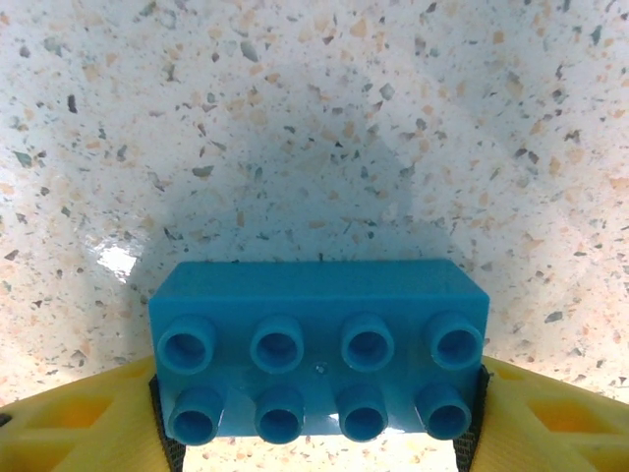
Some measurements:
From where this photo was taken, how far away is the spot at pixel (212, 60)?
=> That's 7.5 centimetres.
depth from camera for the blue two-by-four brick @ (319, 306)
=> 7.2 centimetres.
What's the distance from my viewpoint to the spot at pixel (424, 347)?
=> Around 7.5 centimetres.
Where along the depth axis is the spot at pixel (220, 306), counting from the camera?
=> Around 7.1 centimetres.
